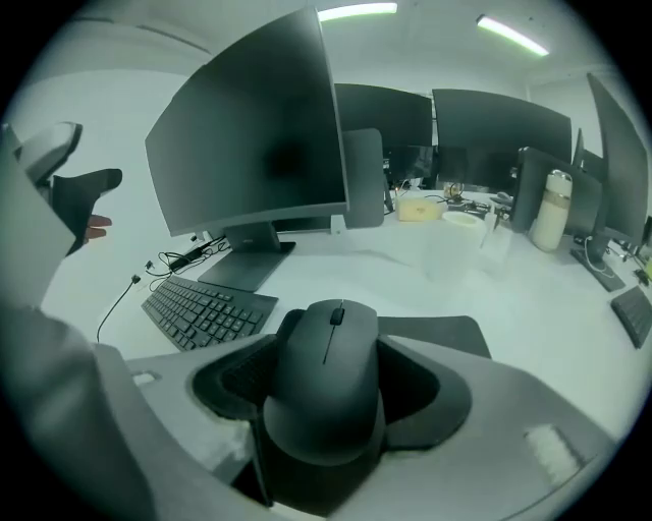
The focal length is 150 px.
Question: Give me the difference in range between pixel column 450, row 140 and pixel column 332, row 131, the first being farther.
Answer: It's 24.1 cm farther away.

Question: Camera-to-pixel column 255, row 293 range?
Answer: That's 26.0 cm.

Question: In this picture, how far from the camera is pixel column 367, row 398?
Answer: Its depth is about 7.0 cm.

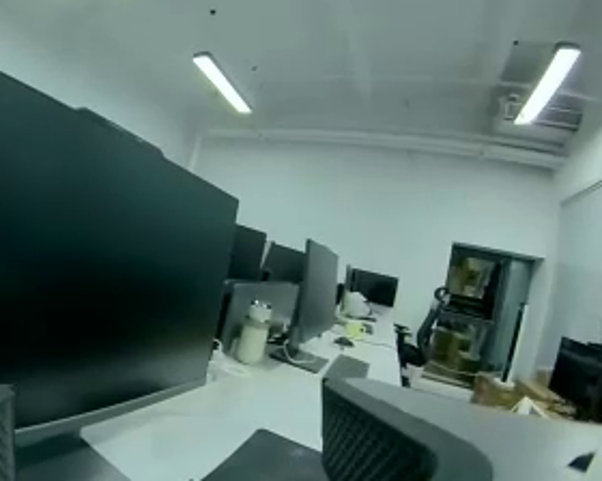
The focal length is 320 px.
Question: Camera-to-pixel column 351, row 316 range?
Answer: That's 298.4 cm.

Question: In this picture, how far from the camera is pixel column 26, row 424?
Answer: Its depth is about 20.2 cm.

